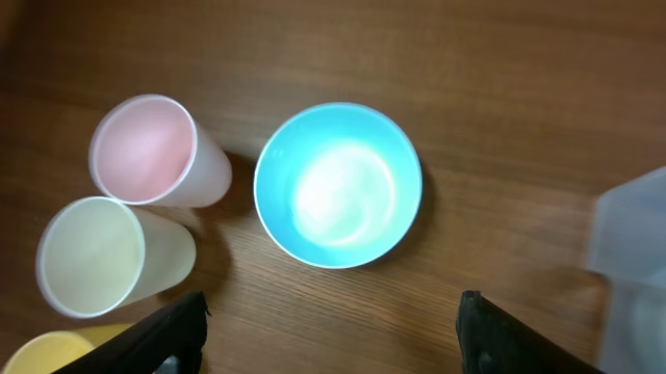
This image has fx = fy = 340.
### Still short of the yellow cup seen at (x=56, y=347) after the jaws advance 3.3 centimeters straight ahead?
yes

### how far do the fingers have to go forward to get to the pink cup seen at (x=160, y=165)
19.4 centimeters

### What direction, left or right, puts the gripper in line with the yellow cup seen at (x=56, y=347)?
left

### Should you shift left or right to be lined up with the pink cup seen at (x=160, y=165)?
left

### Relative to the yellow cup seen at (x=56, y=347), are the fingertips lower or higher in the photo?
higher

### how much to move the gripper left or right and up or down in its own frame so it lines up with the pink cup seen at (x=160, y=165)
left: 14.7 centimeters, down: 3.7 centimeters

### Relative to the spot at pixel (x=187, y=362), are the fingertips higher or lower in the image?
higher

